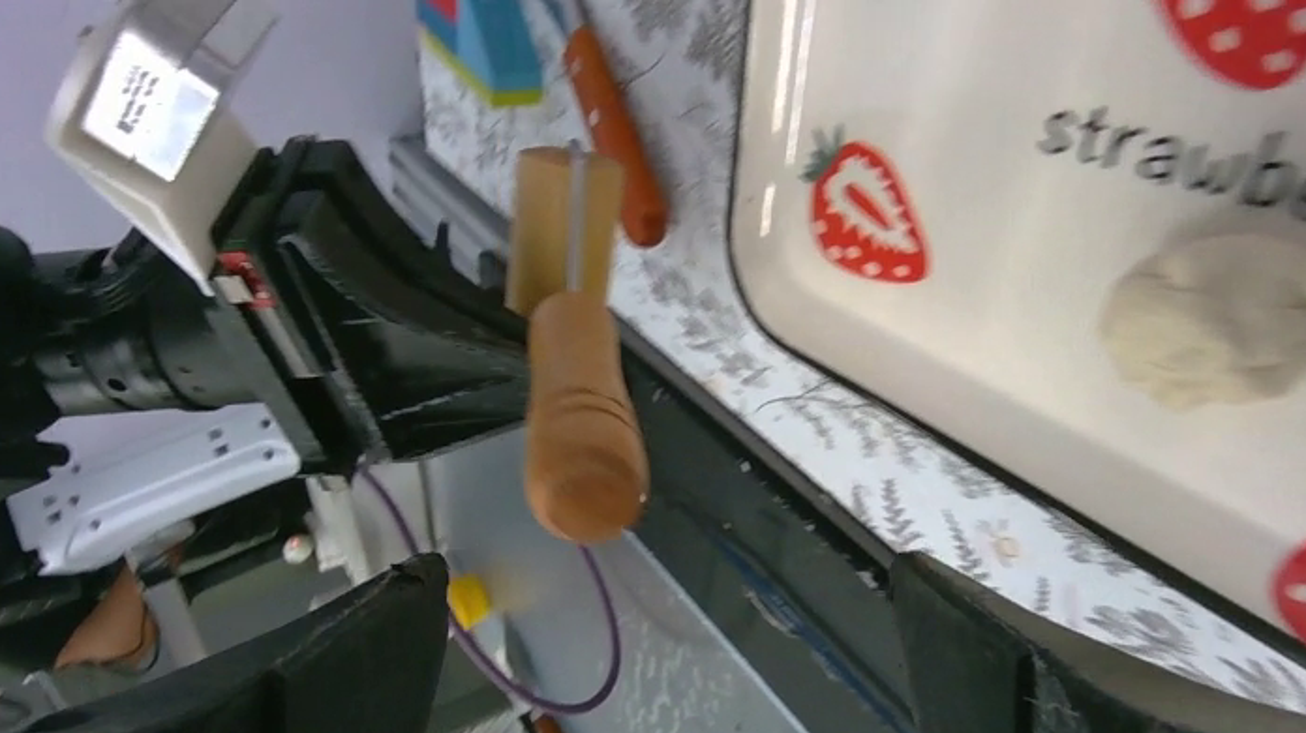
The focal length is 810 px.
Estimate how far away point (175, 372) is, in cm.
25.8
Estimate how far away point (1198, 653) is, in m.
0.24
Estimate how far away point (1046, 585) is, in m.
0.28
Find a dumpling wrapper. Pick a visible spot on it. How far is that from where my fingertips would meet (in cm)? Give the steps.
Where the fingertips would meet: at (669, 559), depth ≈ 14.9 cm
Dumpling wrapper: at (1222, 315), depth ≈ 18.3 cm
Forward = object depth − fingertip depth = 18.3 − 14.9 = 3.4 cm
Right of the fingertips ≈ 12.6 cm
Down from the fingertips ≈ -5.1 cm
Total distance = √(forward² + right² + down²) = √(3.4² + 12.6² + (-5.1)²) = 14.0 cm
